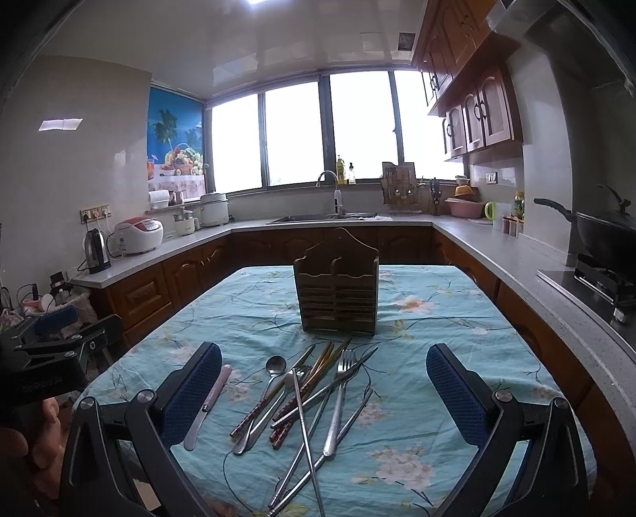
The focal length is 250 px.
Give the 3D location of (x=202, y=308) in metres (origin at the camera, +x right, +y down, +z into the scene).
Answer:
(-0.316, 0.094, 0.582)

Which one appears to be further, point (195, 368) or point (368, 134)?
point (368, 134)

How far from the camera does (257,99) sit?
2.03 metres

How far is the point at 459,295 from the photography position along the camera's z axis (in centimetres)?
54.8

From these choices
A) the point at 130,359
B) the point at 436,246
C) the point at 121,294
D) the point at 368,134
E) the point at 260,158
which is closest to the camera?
the point at 130,359

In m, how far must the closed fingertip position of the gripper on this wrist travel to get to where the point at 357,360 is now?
0.27

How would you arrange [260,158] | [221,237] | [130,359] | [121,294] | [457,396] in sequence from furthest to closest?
[260,158] > [221,237] > [121,294] > [130,359] > [457,396]

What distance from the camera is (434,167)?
6.425 feet

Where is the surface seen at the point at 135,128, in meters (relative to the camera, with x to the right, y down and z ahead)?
(-1.423, -1.092, 1.197)

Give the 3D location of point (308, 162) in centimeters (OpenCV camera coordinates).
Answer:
(-14.1, -106.6, 220.4)

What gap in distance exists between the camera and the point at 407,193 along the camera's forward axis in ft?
5.74

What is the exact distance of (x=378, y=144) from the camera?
2.02 m

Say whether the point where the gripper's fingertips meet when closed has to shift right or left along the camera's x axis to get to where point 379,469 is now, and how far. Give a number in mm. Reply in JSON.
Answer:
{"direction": "right", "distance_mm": 56}

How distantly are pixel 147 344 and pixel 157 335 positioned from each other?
0.126 ft

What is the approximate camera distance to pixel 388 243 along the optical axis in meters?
1.54

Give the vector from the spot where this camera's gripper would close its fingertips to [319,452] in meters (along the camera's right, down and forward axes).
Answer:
(-0.004, 0.160, 0.086)

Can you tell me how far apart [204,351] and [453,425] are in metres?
0.28

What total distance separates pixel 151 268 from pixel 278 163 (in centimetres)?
169.4

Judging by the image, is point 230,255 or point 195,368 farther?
point 230,255

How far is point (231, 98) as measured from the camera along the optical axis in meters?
2.04

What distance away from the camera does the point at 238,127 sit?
218.5 cm

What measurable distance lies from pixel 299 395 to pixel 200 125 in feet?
9.40

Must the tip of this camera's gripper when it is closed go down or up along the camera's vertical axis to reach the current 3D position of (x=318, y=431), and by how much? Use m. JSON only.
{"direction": "down", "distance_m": 0.151}

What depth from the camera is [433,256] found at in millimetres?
1434

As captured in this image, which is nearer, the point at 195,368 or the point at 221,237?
the point at 195,368

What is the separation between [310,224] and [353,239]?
1185 millimetres

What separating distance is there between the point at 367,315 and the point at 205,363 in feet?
1.21
